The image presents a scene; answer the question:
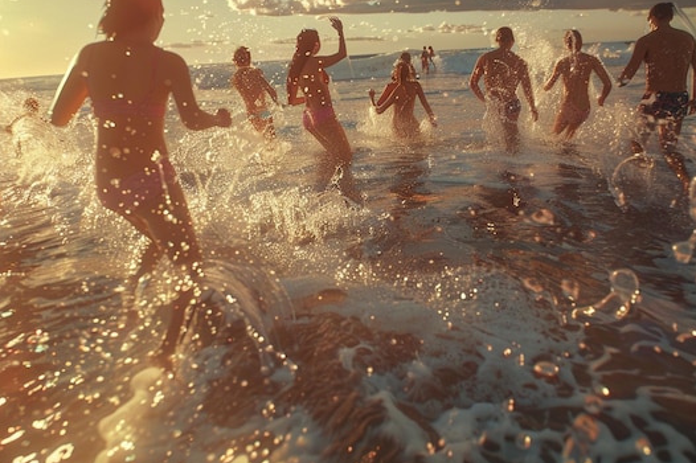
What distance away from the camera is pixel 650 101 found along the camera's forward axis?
632cm

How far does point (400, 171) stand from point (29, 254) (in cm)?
540

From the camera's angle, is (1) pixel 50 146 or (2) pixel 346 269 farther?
(1) pixel 50 146

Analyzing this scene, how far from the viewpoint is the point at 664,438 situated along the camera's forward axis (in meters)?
2.31

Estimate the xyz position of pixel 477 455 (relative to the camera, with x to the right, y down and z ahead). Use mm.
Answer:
(619, 1074, 2263)

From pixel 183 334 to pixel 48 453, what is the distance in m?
1.02

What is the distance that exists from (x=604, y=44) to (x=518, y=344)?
63.4 m

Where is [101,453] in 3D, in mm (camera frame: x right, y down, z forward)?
(-1248, 1119, 2398)

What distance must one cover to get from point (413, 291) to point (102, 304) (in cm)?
261

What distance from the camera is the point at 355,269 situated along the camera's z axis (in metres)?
4.23

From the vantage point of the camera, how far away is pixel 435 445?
2.32 m

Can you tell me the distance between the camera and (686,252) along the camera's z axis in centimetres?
423

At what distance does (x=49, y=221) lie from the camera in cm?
646

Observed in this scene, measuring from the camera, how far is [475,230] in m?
5.02

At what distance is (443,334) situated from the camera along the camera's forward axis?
3157mm

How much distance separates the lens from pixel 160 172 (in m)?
2.98

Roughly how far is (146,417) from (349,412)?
1.12 meters

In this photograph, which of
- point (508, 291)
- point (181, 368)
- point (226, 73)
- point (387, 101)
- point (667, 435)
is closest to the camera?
point (667, 435)

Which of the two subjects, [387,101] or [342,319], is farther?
[387,101]

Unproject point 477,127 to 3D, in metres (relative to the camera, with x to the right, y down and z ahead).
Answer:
(3.41, -2.75, 12.20)

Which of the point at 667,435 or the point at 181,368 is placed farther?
the point at 181,368

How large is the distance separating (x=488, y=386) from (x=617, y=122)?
11.1 meters

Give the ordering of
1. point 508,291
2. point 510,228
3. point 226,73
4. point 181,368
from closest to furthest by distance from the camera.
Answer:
point 181,368, point 508,291, point 510,228, point 226,73
